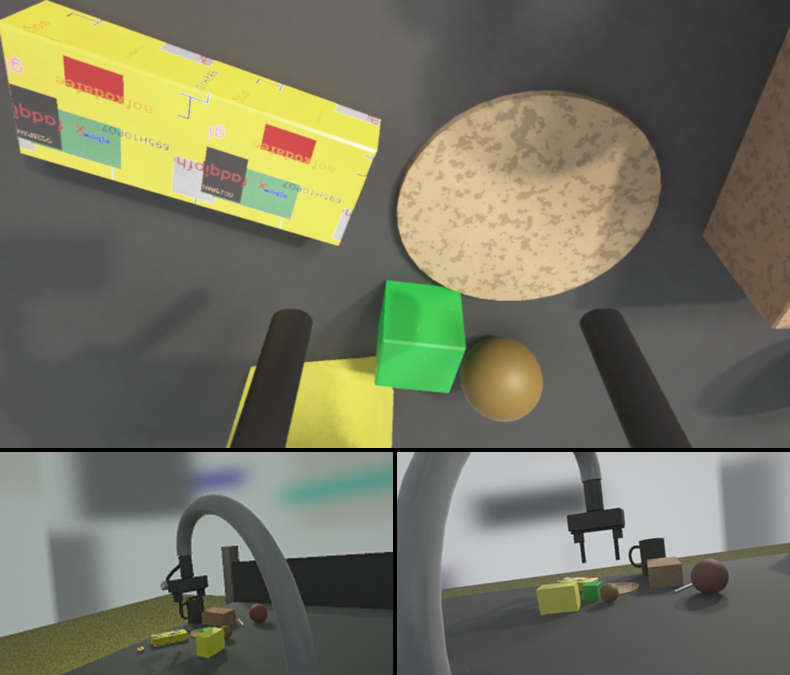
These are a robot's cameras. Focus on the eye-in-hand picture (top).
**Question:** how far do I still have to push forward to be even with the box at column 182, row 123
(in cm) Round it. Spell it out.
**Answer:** Four centimetres

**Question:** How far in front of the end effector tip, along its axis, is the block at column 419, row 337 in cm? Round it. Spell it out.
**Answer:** Four centimetres

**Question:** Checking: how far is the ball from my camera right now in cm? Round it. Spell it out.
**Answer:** Twenty-one centimetres

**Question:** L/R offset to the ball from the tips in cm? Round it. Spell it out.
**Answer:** Three centimetres right

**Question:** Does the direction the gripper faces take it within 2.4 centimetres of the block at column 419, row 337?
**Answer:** No

